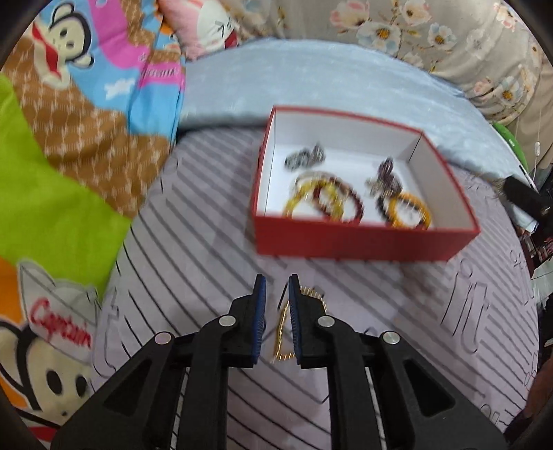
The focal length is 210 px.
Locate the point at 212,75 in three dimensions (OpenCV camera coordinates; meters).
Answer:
(-0.152, -0.355, 0.401)

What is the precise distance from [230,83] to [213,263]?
37.0 centimetres

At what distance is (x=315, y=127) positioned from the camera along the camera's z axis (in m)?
0.266

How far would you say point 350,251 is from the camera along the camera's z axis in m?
0.179

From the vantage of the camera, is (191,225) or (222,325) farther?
(191,225)

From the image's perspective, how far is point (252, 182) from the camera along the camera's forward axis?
0.821 ft

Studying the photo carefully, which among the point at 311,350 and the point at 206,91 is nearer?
the point at 311,350

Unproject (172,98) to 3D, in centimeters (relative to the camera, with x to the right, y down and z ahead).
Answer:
(-18.6, -22.6, 29.9)

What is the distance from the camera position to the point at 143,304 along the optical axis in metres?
0.161

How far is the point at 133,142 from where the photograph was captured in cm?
27.4

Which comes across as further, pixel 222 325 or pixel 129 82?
pixel 129 82

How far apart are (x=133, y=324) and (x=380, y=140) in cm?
37.8

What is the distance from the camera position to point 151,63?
342 millimetres

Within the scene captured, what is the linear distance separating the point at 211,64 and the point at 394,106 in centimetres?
50.4

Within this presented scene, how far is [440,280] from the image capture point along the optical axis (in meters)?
0.180

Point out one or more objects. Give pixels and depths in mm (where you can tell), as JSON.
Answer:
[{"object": "red box", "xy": [363, 242], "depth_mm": 165}, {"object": "gold chain", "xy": [282, 329]}, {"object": "watch", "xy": [304, 158], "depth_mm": 270}]

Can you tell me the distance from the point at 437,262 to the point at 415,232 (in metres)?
0.097

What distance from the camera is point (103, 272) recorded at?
0.169m
